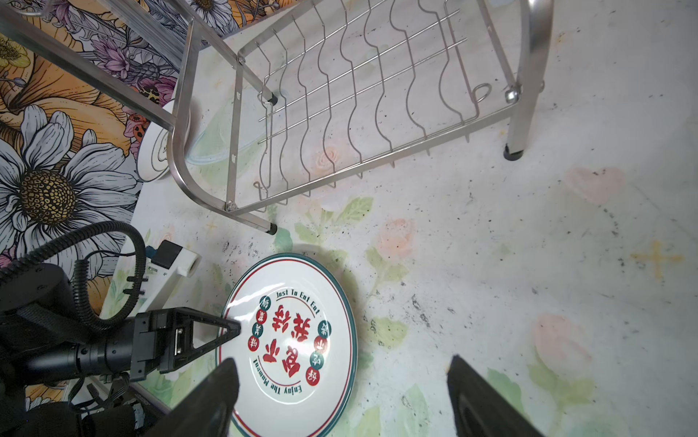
So, is the dish rack near <369, 91> currently right of my fingers?
a) Yes
b) No
-> a) Yes
With the gripper held still, toward which side of the image should the plate near <292, 351> be moved to come in line with it?
a) left
b) right
-> b) right
If we drive the gripper forward 0.1 m, do the fingertips go past the point where they'd be even with the plate near <292, 351>?
a) No
b) Yes
-> a) No
To reach the dish rack near <369, 91> in this image, which way should the plate near <292, 351> go vertically?
a) down
b) up
-> b) up
